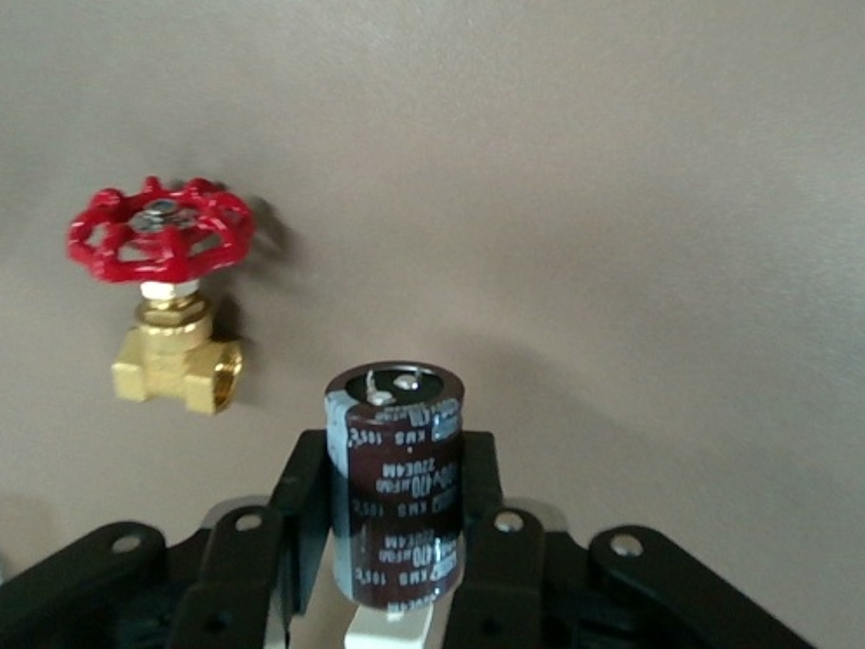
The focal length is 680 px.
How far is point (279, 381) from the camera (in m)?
0.236
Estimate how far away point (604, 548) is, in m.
0.109
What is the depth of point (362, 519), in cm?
13.9
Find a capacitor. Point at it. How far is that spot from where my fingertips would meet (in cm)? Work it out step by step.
Where the fingertips would meet: pixel (394, 493), depth ~ 16.4 cm
Capacitor: pixel (394, 482), depth ~ 13.6 cm
Ahead = object depth - fingertip depth = 13.6 - 16.4 = -2.8 cm
Right of the fingertips ~ 0.2 cm
Down from the fingertips ~ -1.3 cm
Distance = sqrt(ahead**2 + right**2 + down**2) = sqrt((-2.8)**2 + 0.2**2 + (-1.3)**2) = 3.1 cm
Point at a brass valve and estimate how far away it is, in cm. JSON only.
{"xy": [173, 293], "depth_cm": 20.5}
